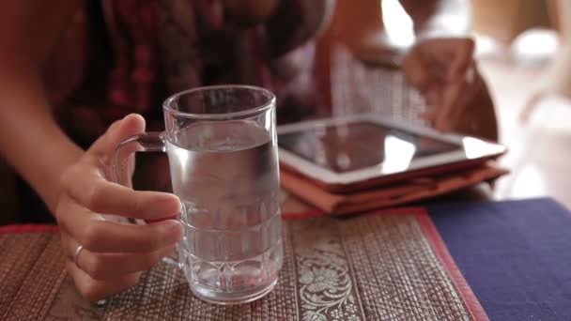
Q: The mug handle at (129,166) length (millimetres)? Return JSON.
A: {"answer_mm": 90}
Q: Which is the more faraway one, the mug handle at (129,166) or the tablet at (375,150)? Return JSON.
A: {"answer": "tablet"}
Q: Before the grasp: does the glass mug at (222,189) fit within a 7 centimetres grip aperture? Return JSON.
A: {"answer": false}
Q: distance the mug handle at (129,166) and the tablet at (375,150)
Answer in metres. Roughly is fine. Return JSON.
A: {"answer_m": 0.26}
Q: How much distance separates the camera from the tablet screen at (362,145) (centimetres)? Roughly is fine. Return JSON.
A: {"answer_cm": 77}
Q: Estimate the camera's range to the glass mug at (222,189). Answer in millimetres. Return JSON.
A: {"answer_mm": 548}
